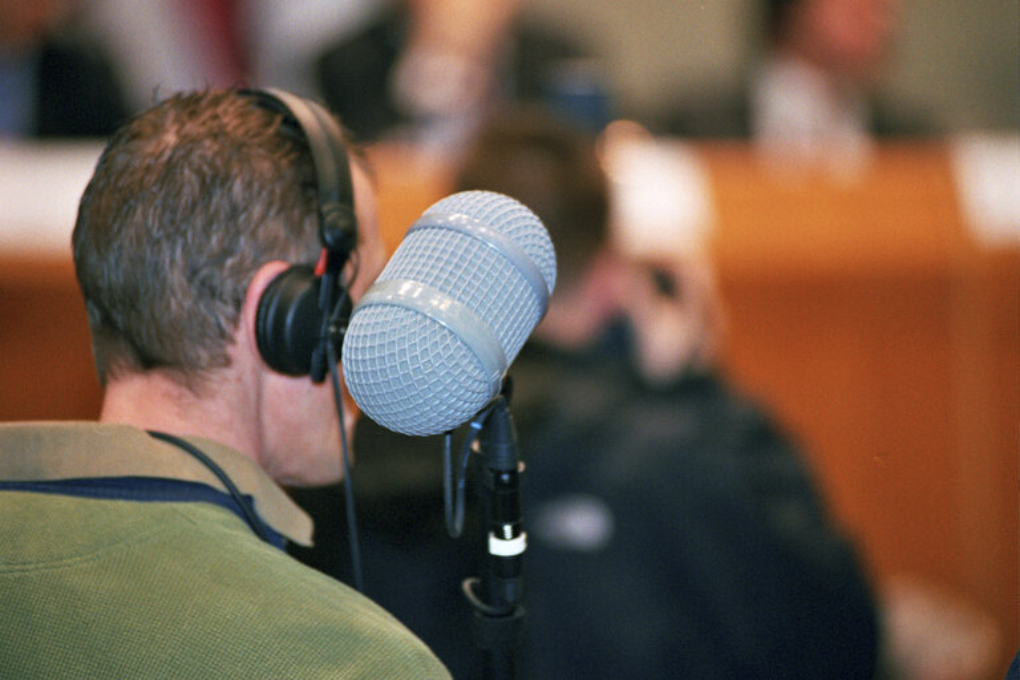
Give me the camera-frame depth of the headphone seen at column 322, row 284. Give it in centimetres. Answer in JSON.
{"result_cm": 94.7}
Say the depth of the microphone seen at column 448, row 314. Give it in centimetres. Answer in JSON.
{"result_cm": 78.1}
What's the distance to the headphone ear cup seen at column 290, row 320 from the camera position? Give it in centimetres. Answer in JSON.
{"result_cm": 93.2}
